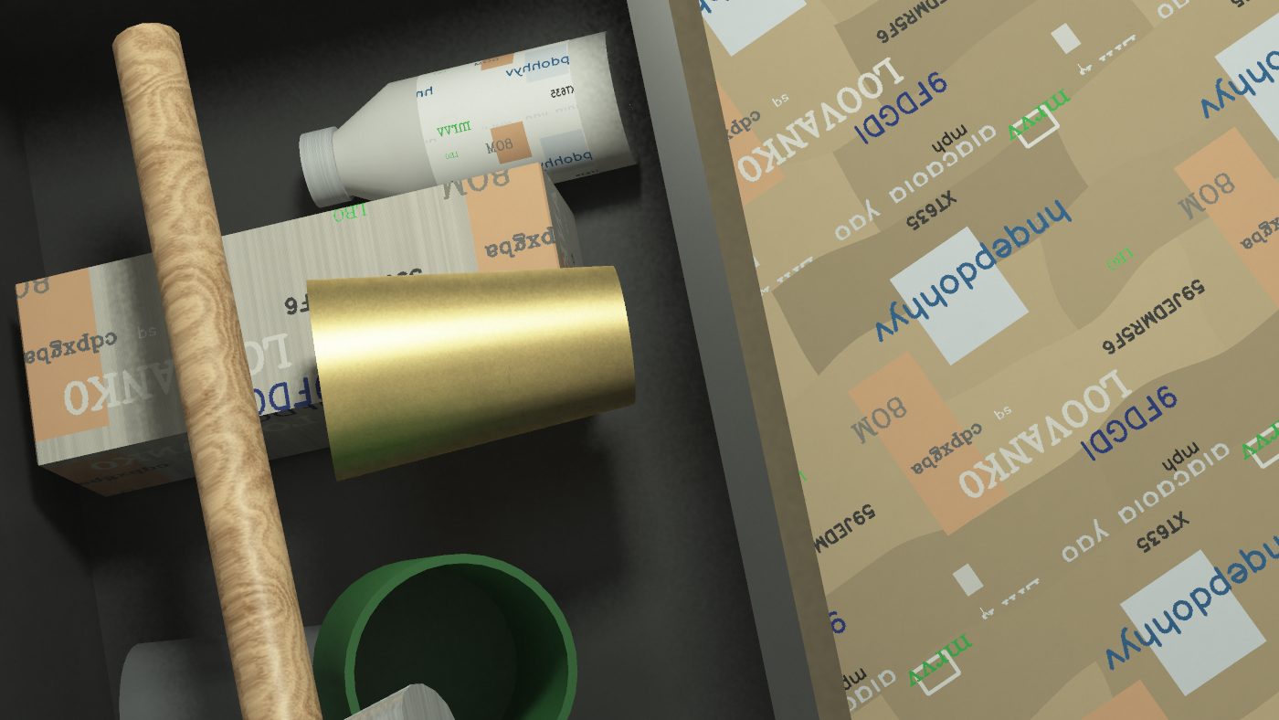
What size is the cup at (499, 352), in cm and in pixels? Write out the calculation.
Real span ≈ 10.7 cm
Opposite edges: (320, 380), (629, 333)
Apparent span = √((629 − 320)² + (380 − 333)²) = 313 px
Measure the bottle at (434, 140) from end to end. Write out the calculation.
Real span ≈ 13.0 cm
Opposite edges: (304, 171), (628, 96)
Apparent span = √((628 − 304)² + (171 − 96)²) = 333 px
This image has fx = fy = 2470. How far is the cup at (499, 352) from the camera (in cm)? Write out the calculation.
Depth = focal length × real span / apparent span = 2470 × 10.7 / 313 = 84.4 cm
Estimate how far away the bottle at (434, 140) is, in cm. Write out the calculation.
Depth = focal length × real span / apparent span = 2470 × 13.0 / 333 = 96.4 cm
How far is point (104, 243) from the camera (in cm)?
101.6
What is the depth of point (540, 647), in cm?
83.6
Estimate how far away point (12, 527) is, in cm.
92.1
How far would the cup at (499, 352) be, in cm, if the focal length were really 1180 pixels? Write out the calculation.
Depth = focal length × real span / apparent span = 1180 × 10.7 / 313 = 40.3 cm
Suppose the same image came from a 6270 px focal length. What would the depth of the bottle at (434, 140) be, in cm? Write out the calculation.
Depth = focal length × real span / apparent span = 6270 × 13.0 / 333 = 244.8 cm
